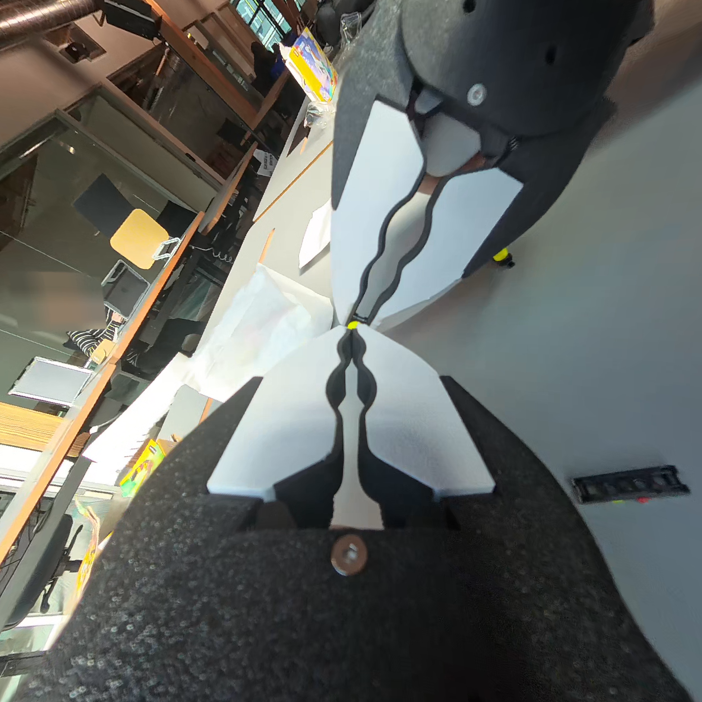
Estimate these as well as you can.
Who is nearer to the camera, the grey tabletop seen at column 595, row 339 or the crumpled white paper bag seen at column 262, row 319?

grey tabletop

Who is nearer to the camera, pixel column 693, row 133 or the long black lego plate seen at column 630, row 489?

long black lego plate seen at column 630, row 489

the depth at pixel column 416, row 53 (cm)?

9.9

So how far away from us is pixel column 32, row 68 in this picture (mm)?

3654

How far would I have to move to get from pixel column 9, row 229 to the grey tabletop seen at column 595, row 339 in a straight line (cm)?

480.4

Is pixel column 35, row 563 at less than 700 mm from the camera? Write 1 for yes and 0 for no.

0

